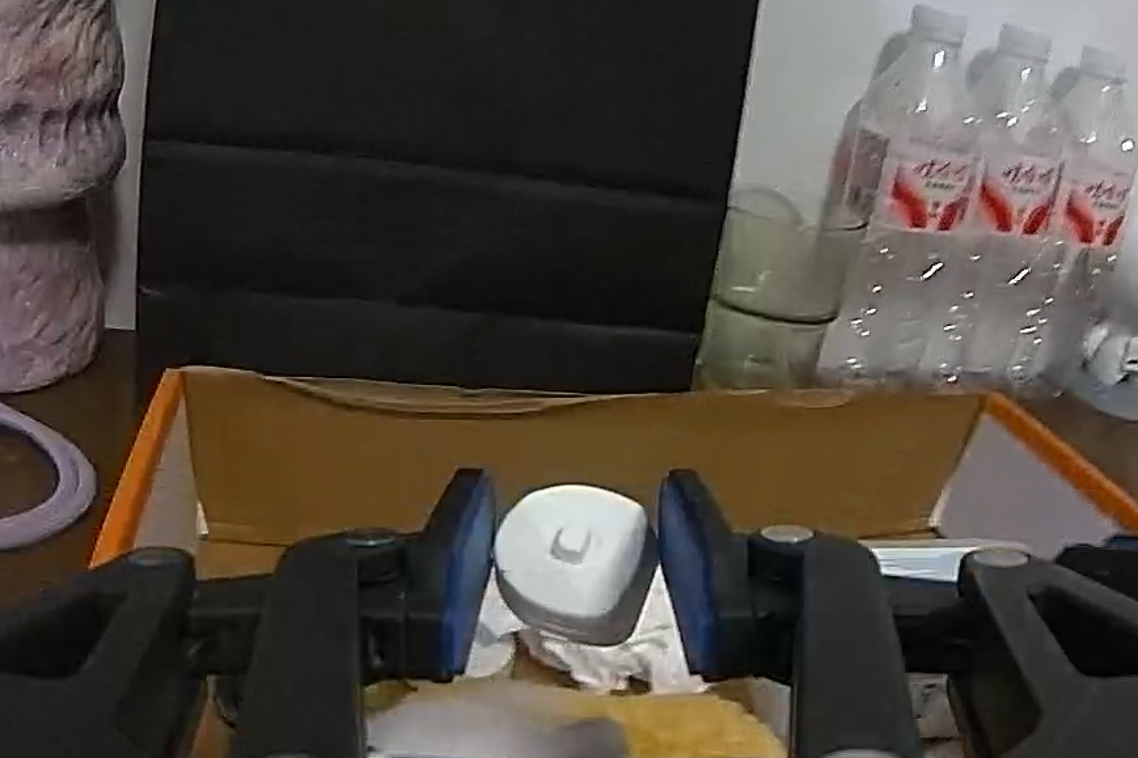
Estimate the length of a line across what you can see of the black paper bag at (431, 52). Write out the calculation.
True size ≈ 24.9 cm
Edges: (156, 19), (743, 91)
Apparent size = √((743 − 156)² + (91 − 19)²) = 591 px
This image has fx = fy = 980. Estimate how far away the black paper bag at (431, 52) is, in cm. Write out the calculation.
Distance = focal length × true size / apparent size = 980 × 24.9 / 591 = 41.3 cm
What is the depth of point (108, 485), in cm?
36.2
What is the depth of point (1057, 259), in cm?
55.4
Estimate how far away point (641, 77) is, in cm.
41.0
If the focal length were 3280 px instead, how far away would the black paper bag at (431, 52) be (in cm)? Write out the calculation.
Distance = focal length × true size / apparent size = 3280 × 24.9 / 591 = 138.2 cm
